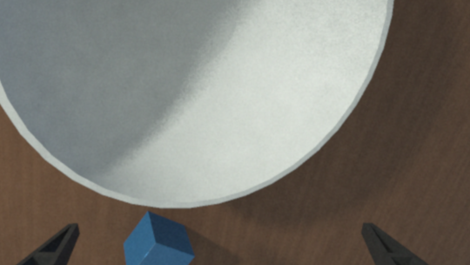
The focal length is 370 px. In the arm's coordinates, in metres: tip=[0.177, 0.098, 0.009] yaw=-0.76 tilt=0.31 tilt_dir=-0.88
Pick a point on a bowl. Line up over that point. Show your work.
Bowl: at (180, 43)
Spot straight below the gripper: (183, 152)
Offset right in the image ≈ 0.008 m
Offset up in the image ≈ 0.050 m
Image right, in the arm's axes = (cos(yaw), sin(yaw)) = (cos(-0.76), sin(-0.76)) = (0.725, -0.689)
Image up, in the arm's axes = (-sin(yaw), cos(yaw)) = (0.689, 0.725)
Move = offset right × image right + offset up × image up = 0.008 × (0.725, -0.689) + 0.050 × (0.689, 0.725) = (0.040, 0.031) m
New position = tip + move = (0.177, 0.098) + (0.040, 0.031) = (0.217, 0.129) m
Distance to move = √(0.040² + 0.031²) = 0.051 m
Lined up before the move (within 0.02 m)? 0.051 ≥ 0.02, so no
